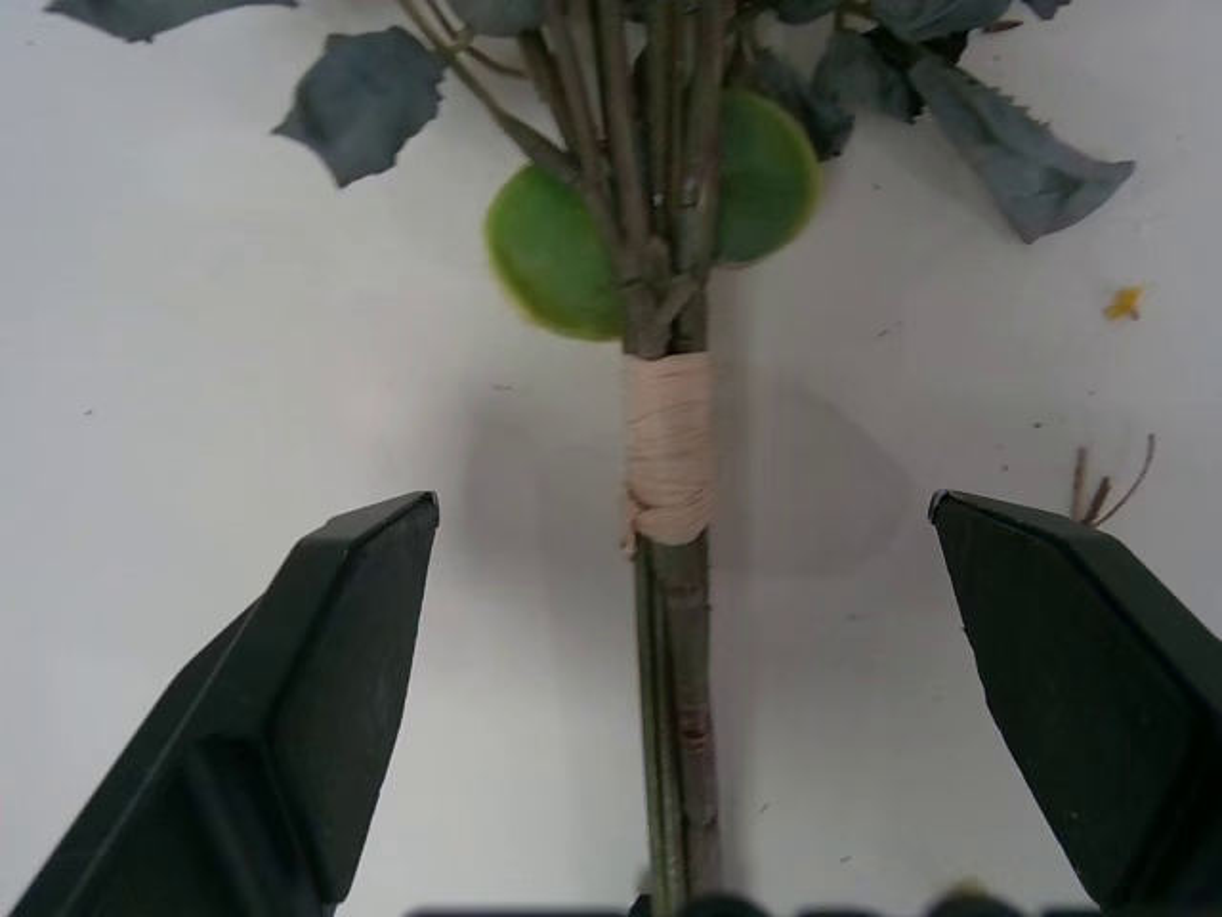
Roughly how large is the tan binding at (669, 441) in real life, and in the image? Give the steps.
Real size ≈ 2.7 cm
Edge pixels: (669, 356), (669, 543)
Size in pixels = 543 - 356 = 187 px
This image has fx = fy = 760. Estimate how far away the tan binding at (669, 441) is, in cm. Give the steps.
Depth = focal length * real size / size in pixels = 760 * 2.7 / 187 = 11.0 cm
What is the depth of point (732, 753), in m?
0.124
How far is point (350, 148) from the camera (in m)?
0.114
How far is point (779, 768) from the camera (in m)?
0.123
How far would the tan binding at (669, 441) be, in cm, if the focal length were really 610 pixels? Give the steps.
Depth = focal length * real size / size in pixels = 610 * 2.7 / 187 = 8.8 cm
